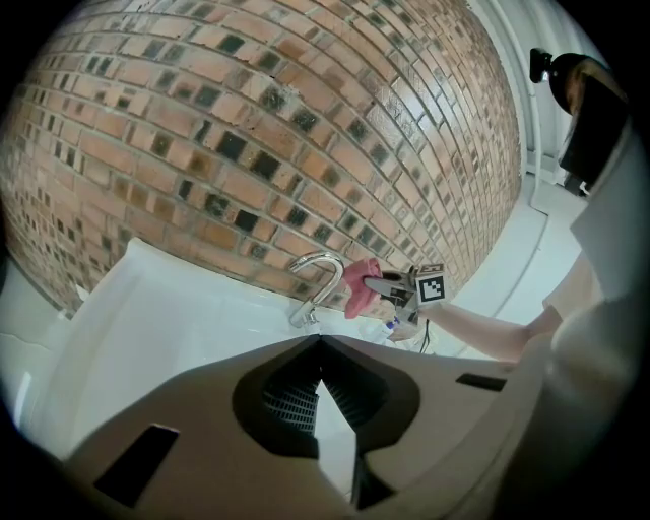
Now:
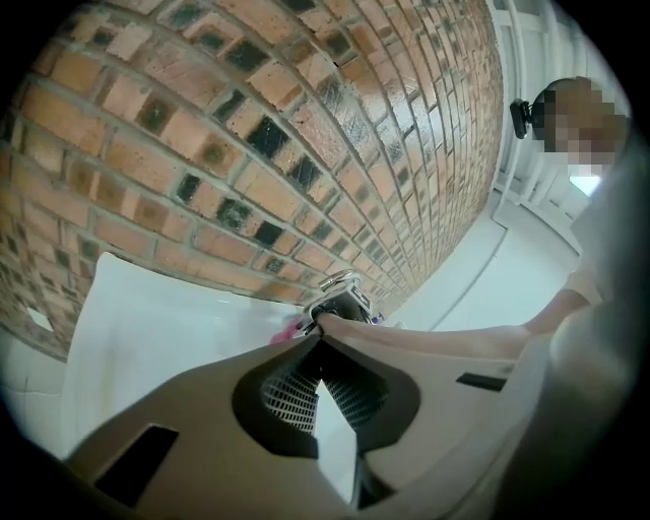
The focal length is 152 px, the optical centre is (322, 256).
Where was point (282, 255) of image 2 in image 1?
[263, 241]
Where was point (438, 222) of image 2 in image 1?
[456, 209]
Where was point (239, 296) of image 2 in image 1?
[233, 280]
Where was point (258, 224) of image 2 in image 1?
[236, 213]
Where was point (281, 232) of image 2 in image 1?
[257, 219]
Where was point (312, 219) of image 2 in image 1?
[283, 206]
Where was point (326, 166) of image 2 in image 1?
[283, 156]
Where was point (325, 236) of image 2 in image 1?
[301, 222]
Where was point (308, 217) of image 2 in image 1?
[278, 205]
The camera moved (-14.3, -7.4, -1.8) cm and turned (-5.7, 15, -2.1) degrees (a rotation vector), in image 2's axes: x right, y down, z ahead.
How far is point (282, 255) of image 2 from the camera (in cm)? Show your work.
In image 1: (263, 241)
Lens distortion: small
With the camera's turn undone = (263, 241) rotated by (5.7, -15, 2.1) degrees = (210, 218)
Parallax in x = 210 - 282 = -72 px
Pixels from centre = 210 - 322 = -112 px
Depth = (focal length × move right - pixels from centre × move ahead) / parallax = (152 × (-14.3) - (-112) × (-1.8)) / (-72) = (-2173.6 - 201.6) / (-72) = -2375.2 / (-72) = 33.0 cm
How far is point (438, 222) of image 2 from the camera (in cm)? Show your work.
In image 1: (456, 209)
Lens distortion: too large to triangulate
Depth by eye ≈ 64.5 cm
